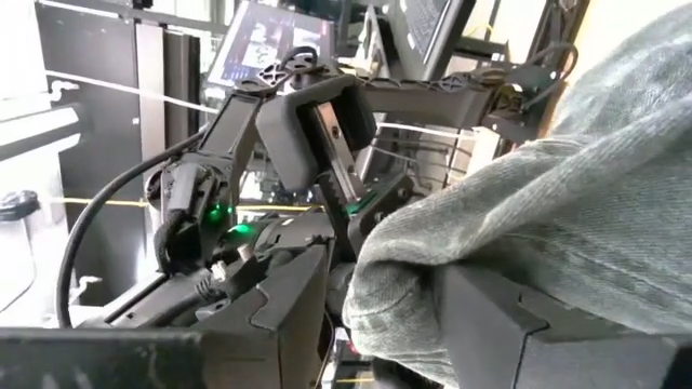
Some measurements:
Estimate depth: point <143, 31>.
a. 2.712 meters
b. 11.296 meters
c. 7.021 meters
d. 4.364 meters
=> a
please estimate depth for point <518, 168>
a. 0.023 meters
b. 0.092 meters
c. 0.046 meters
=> b
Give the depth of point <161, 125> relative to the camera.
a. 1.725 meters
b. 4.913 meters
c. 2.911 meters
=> c
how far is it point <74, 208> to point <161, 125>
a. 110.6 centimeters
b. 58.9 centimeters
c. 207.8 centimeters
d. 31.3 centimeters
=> a
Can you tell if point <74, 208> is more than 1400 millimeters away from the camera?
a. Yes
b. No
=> a
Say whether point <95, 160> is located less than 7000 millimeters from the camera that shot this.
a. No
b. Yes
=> b
